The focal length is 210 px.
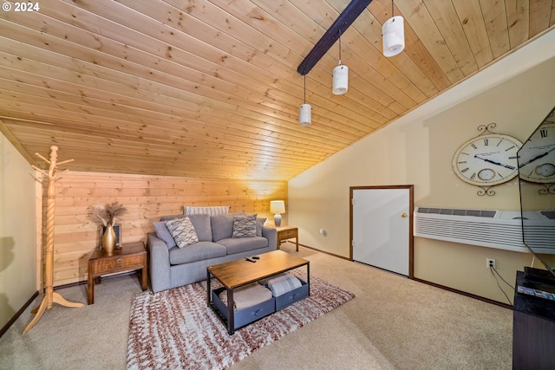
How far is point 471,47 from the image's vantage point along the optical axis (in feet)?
6.95

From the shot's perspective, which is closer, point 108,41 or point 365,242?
point 108,41

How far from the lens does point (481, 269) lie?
246cm

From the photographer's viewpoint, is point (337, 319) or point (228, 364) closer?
point (228, 364)

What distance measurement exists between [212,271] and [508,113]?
358 centimetres

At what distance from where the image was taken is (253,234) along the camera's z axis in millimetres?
3570

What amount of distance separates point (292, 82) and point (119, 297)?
3087 millimetres

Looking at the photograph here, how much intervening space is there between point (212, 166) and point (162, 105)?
5.05 feet

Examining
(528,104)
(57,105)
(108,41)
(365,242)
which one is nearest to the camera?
(108,41)

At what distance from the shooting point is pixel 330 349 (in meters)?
1.68

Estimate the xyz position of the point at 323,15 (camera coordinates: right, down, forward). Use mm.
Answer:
(348, -1275, 1601)

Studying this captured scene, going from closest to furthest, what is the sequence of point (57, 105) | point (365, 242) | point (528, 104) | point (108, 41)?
point (108, 41), point (57, 105), point (528, 104), point (365, 242)

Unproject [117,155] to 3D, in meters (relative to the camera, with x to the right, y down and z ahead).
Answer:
(-2.00, -0.37, 2.66)

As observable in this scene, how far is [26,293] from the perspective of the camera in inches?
88.4

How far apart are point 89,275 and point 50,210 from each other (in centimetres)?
78

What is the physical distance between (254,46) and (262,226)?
9.11 ft

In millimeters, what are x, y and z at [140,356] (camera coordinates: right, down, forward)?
(-1014, 1275, 1584)

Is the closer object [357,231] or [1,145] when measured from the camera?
[1,145]

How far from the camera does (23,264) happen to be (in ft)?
7.27

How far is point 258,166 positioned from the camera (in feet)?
13.0

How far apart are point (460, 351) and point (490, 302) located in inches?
46.0

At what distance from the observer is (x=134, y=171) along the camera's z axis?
3117 mm

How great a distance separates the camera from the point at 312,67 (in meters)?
2.01
